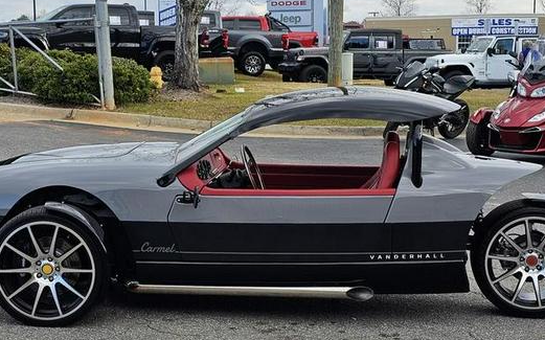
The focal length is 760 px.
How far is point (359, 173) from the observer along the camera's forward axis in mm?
5173

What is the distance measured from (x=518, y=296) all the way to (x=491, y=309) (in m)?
0.24

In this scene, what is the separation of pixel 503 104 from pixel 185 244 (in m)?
7.72

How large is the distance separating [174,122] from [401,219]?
10312 mm

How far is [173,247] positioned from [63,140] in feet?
26.7

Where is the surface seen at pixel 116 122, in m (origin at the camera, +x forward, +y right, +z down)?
(14.38, -2.96, -0.89)

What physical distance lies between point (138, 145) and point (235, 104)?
1103cm

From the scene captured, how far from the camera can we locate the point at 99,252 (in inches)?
169

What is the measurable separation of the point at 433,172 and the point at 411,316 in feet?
3.07

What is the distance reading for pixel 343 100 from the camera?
455 cm

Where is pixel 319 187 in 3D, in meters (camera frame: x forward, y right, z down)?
(5.11, 0.32, 0.12)

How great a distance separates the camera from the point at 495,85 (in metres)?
24.4

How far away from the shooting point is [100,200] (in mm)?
4413

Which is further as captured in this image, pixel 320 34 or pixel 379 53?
pixel 320 34

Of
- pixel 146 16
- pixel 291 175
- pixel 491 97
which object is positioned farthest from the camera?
pixel 146 16

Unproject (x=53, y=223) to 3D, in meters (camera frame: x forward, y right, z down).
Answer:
(4.30, -1.24, 0.30)

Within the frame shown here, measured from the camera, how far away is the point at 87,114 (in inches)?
574

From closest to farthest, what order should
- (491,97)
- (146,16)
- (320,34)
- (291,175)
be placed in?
(291,175) < (491,97) < (146,16) < (320,34)

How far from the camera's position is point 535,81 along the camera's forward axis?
10.7 meters

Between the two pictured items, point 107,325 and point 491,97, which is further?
point 491,97

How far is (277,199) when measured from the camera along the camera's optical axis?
4.37 m

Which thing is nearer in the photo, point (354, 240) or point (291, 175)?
point (354, 240)

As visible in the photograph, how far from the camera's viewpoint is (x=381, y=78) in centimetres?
2625
